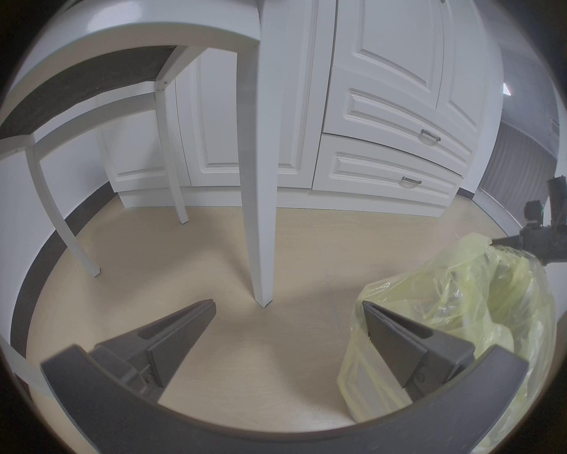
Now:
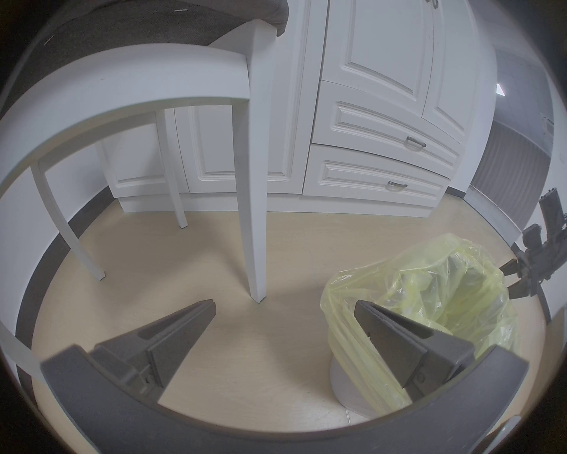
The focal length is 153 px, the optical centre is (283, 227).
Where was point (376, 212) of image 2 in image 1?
[389, 210]
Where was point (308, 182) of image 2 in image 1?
[319, 175]
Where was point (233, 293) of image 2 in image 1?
[235, 296]
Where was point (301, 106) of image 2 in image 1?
[312, 92]
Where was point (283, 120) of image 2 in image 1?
[292, 107]
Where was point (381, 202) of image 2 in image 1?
[394, 199]
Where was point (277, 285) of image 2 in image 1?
[284, 287]
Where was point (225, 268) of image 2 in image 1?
[227, 267]
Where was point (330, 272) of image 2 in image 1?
[343, 274]
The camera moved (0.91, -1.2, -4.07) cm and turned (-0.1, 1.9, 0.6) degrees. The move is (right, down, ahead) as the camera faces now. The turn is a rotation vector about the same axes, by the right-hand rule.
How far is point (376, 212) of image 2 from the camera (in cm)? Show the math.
In image 1: (389, 210)
Lens distortion: too large to triangulate
Estimated depth ~ 62.9 cm
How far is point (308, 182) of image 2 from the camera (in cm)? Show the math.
In image 1: (319, 175)
Lens distortion: small
Without the rotation = (319, 175) rotated by (0.1, -1.9, -0.6) degrees = (313, 175)
Shift in y = 175 - 182 = -7 px, too small to triangulate
Estimated depth ~ 50.8 cm
